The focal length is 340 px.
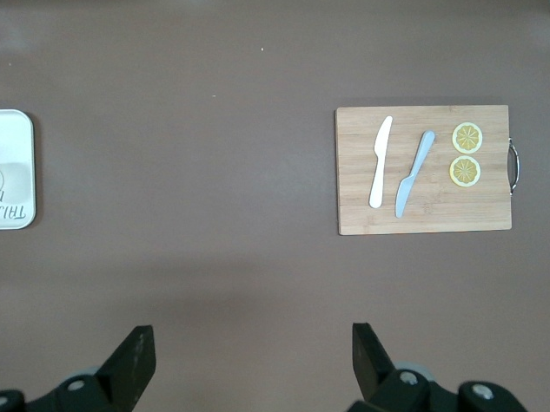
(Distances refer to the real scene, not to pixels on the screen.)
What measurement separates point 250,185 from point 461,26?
51.0cm

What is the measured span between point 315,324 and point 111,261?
400 millimetres

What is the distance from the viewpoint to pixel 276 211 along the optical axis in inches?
24.87

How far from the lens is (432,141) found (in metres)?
0.62

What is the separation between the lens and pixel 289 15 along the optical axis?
2.088ft

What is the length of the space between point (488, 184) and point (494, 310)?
0.24 m

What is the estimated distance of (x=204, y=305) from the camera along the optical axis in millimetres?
626

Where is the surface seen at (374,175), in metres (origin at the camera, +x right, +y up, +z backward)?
(0.184, 0.057, -0.625)

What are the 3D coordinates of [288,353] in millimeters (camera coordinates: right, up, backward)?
(26, -278, -629)

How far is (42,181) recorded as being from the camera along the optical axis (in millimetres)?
623

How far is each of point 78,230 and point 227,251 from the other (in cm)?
28.0

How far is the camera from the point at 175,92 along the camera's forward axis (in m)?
0.63

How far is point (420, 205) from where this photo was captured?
2.057 ft

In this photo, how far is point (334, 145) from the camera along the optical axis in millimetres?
636

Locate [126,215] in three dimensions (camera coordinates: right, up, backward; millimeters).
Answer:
(-277, -18, -625)

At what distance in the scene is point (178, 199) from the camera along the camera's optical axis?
2.059ft

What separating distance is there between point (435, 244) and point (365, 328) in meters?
0.57

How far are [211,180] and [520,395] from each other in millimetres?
719
